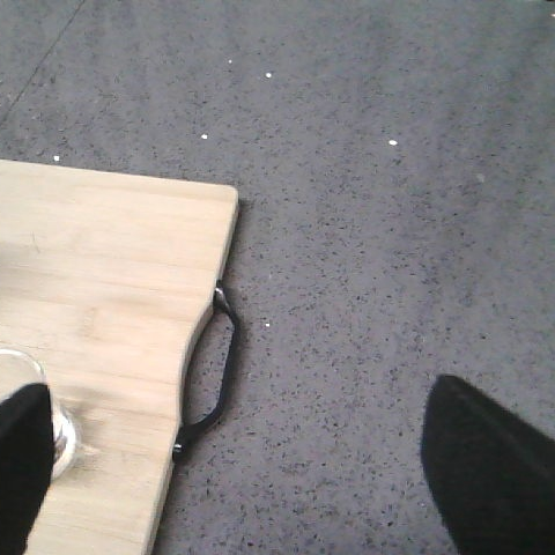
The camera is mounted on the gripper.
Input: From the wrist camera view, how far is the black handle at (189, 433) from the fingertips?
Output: 19.4 centimeters.
